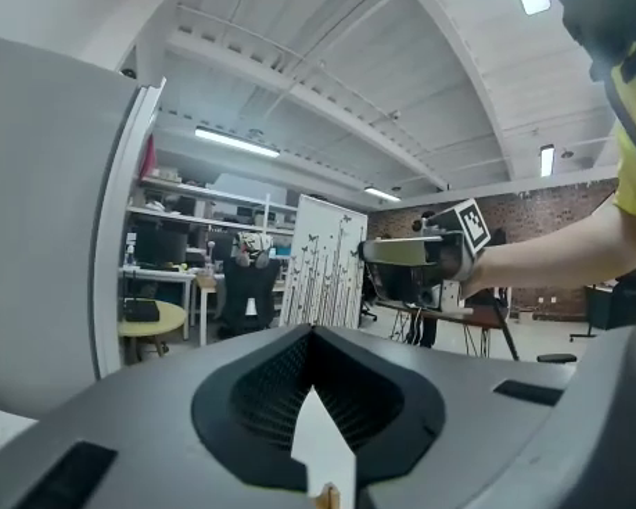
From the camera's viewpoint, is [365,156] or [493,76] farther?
[365,156]

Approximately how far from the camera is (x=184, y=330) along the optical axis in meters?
2.056

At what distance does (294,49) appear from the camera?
1.294m

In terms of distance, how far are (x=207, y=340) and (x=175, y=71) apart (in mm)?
2916

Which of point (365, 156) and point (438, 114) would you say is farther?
point (365, 156)

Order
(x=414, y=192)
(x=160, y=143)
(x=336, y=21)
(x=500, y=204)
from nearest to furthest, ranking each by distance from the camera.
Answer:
1. (x=336, y=21)
2. (x=160, y=143)
3. (x=500, y=204)
4. (x=414, y=192)

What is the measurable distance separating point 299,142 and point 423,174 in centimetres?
212.9

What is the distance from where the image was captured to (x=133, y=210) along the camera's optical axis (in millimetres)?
1999

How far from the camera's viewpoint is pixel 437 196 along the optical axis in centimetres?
390.6

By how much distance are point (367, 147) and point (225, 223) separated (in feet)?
7.811

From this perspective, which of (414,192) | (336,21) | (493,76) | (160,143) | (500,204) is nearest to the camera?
(336,21)

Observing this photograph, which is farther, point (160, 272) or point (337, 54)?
point (160, 272)

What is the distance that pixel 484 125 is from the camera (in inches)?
75.75

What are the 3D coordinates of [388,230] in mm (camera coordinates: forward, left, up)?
(4695, -1635, 517)

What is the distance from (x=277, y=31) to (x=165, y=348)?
2.975 meters

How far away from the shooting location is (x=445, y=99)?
165.7 cm

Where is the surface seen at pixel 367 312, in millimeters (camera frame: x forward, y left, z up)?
(3702, -878, -1048)

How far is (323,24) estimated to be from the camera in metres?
1.033

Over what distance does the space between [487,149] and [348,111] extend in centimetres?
223.6

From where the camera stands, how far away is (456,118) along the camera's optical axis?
6.313 ft

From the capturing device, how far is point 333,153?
319.6 centimetres

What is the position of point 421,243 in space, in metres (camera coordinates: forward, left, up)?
(0.228, -0.119, 0.010)

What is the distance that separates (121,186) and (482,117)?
124.43 inches
